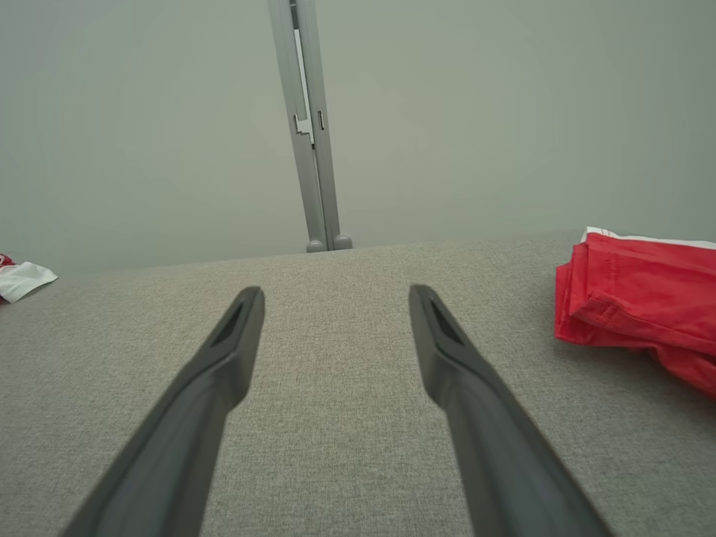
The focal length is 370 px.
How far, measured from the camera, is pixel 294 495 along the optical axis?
18.3 centimetres

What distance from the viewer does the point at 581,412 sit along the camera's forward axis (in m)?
0.227

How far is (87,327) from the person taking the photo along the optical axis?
0.330 m

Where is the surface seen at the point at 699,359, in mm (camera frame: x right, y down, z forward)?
(193, 52, 214)

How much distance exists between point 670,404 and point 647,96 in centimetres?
70.0

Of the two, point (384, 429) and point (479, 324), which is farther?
point (479, 324)

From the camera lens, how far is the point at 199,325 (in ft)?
1.049

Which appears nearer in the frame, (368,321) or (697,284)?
(697,284)

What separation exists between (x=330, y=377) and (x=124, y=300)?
0.862ft

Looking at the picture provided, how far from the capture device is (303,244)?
0.781 meters

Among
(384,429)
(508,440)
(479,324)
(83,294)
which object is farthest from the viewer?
(83,294)

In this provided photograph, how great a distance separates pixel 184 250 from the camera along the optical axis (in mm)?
764

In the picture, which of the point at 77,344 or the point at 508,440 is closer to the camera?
the point at 508,440

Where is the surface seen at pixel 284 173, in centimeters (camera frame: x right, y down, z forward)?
(-14.2, -18.3, 71.5)

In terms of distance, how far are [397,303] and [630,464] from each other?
0.191m

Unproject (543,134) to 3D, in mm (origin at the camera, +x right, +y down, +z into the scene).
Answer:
(339, -245, 722)

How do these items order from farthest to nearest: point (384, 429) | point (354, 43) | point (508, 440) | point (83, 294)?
point (354, 43)
point (83, 294)
point (384, 429)
point (508, 440)

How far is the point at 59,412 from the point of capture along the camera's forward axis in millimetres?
236

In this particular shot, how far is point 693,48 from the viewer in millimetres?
681

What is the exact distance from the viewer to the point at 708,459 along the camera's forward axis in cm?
19.8

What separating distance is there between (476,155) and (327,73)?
12.26 inches

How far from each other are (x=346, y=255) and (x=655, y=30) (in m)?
0.681
